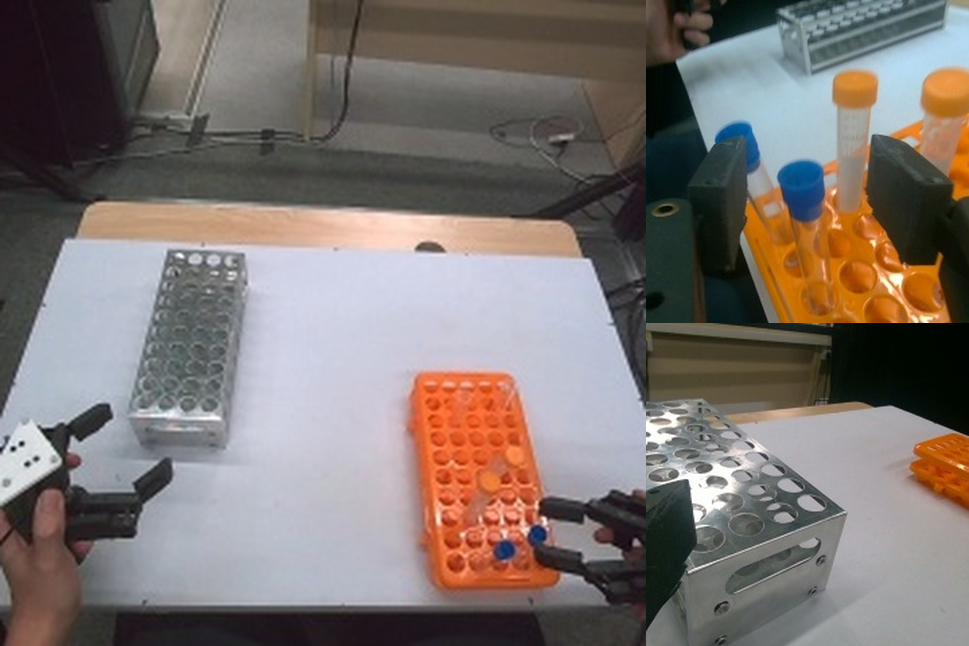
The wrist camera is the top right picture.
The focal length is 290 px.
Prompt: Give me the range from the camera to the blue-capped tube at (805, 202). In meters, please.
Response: I'd estimate 0.113 m.

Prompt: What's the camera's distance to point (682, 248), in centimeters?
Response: Depth: 5.8 cm.

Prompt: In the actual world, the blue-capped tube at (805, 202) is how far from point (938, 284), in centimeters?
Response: 8.6 cm

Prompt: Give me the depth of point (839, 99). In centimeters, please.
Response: It's about 13.8 cm away.

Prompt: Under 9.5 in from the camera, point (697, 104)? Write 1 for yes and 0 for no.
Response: 0

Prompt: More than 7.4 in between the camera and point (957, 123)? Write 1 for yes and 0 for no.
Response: 0

